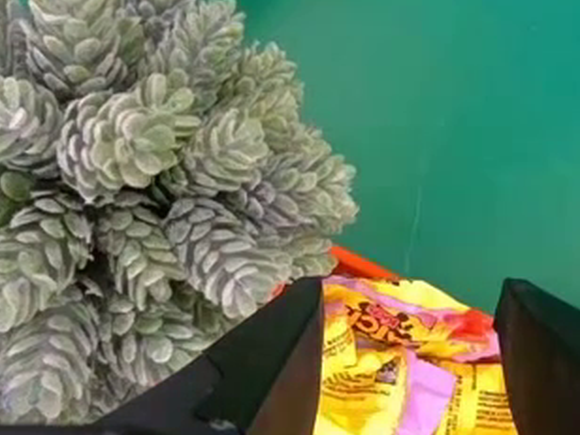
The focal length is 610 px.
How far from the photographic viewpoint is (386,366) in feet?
0.78

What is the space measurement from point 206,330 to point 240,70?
71 millimetres

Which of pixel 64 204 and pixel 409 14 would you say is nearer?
pixel 64 204

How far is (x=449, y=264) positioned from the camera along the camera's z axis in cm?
29.6

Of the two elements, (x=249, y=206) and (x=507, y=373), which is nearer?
(x=507, y=373)

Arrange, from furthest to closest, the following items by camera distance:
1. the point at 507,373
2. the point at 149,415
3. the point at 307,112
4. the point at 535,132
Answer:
the point at 535,132 → the point at 307,112 → the point at 507,373 → the point at 149,415

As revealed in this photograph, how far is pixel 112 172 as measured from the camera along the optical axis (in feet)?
0.43

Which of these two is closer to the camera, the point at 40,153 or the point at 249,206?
the point at 40,153

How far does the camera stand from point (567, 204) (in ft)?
1.04

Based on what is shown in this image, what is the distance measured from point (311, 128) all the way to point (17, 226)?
175 mm

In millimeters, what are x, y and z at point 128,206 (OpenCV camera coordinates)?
(-39, -3, 151)

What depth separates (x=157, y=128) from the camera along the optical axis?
139mm

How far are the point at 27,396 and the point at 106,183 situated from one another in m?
0.05

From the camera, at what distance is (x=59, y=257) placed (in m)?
0.14

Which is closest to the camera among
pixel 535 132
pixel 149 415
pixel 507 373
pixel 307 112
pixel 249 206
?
pixel 149 415

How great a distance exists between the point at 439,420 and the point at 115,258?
0.16 metres

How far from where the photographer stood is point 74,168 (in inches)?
5.26

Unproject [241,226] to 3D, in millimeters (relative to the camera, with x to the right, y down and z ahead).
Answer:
(-11, 2, 152)

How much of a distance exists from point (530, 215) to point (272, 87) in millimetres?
193

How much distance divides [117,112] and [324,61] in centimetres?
18.0

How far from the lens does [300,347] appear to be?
0.270 feet

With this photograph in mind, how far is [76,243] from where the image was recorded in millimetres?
143

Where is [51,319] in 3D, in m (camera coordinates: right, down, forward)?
(-0.052, 0.022, 0.138)
